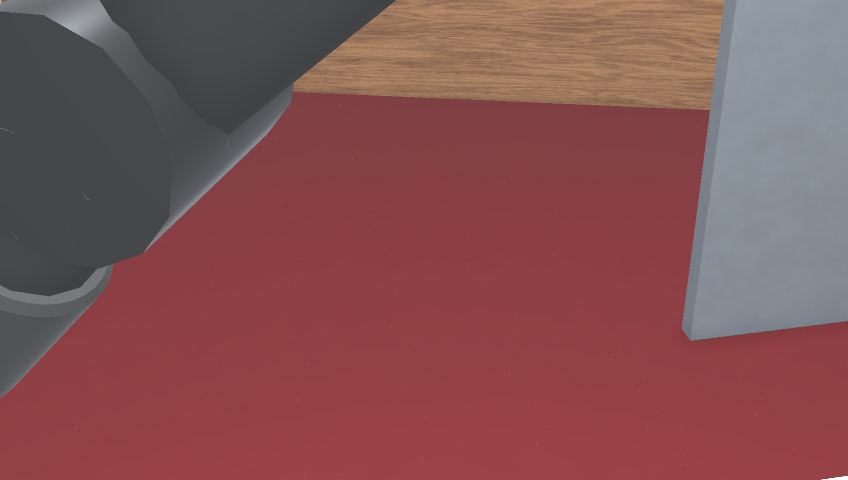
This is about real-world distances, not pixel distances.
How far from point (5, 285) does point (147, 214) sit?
7.8cm

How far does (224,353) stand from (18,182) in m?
1.742

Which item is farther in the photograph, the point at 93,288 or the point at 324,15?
the point at 93,288

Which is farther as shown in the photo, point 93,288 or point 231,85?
point 93,288

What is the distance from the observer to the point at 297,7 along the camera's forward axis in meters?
0.231

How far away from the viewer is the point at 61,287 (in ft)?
1.040

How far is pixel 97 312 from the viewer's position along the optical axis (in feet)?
6.917

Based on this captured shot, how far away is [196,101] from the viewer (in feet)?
0.840

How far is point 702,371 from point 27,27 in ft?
5.840

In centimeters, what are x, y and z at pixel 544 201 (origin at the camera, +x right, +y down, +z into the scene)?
(30.9, -9.9, 248.8)

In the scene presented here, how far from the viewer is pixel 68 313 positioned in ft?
1.058

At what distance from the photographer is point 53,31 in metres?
0.239

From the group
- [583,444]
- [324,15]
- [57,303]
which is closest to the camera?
[324,15]

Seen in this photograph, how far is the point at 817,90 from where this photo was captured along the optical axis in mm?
1713

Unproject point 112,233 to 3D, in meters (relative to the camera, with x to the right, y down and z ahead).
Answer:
(-0.086, -0.002, 0.267)

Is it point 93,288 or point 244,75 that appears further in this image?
point 93,288

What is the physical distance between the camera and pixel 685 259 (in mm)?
2228

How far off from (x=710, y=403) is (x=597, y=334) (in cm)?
28.2

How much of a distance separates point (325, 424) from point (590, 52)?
5.335 ft

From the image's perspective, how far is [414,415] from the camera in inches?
70.40

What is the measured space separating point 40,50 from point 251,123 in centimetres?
6.9

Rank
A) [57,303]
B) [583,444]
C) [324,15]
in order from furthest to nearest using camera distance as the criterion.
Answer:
[583,444]
[57,303]
[324,15]

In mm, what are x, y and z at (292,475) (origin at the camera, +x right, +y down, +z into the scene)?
(-225, 403, 1663)
